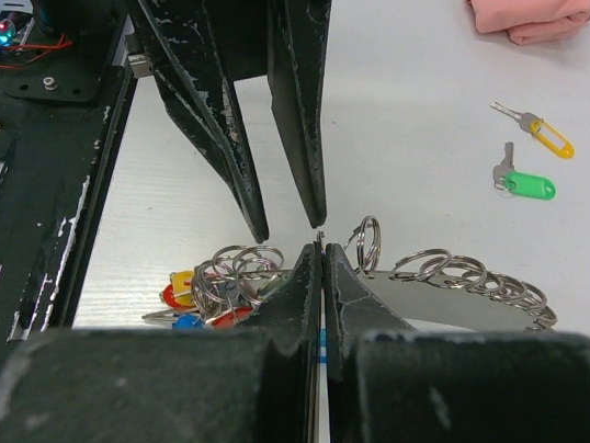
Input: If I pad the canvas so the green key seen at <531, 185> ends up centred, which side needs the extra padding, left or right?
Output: right
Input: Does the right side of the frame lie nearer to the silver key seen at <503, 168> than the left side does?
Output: yes
